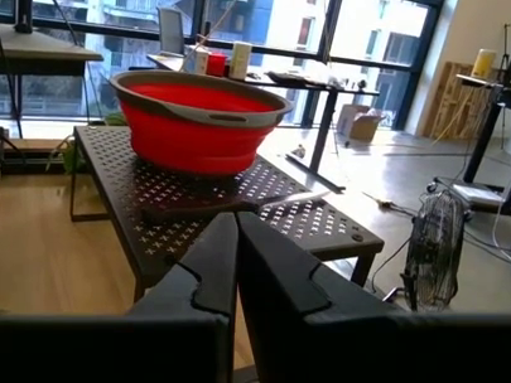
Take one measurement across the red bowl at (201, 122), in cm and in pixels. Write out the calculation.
Actual size ≈ 14.4 cm
Edge pixels: (123, 112), (266, 135)
Size in the image = sqrt((266 - 123)^2 + (135 - 112)^2) = 145 px
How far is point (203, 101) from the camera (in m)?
0.536
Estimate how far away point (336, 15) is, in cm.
410.8
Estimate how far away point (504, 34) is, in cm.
478.9
